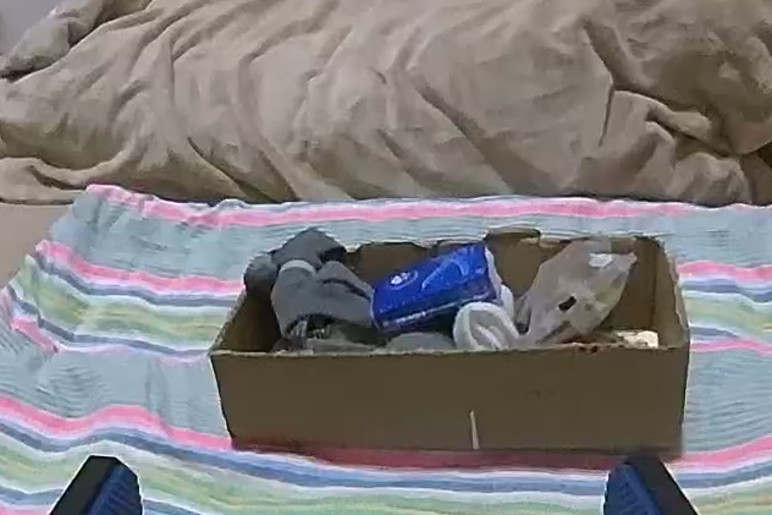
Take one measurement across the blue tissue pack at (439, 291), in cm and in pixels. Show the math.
Physical span ≈ 7.5 cm
Edge pixels: (374, 321), (493, 268)
Span in pixels = sqrt((493 - 374)^2 + (321 - 268)^2) = 130 px
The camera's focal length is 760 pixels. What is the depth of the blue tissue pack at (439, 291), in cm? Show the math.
Depth = focal length * physical span / span in pixels = 760 * 7.5 / 130 = 43.8 cm
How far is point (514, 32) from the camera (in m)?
0.618
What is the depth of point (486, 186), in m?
0.637
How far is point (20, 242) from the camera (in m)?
0.776
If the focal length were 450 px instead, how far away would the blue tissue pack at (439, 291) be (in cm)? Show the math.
Depth = focal length * physical span / span in pixels = 450 * 7.5 / 130 = 26.0 cm
